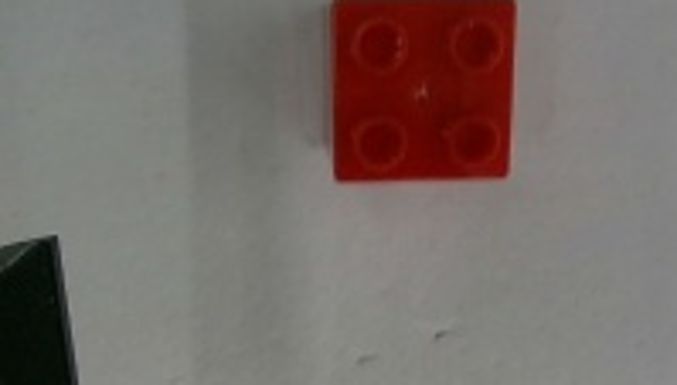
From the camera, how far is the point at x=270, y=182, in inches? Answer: 6.7 inches.
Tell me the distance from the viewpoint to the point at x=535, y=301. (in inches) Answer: 7.1 inches.
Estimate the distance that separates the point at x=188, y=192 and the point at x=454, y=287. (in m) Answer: 0.067 meters.
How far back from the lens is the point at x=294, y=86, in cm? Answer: 16.6 centimeters.
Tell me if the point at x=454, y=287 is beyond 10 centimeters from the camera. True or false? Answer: True.
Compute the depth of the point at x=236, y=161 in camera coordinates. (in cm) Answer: 16.9 centimeters.
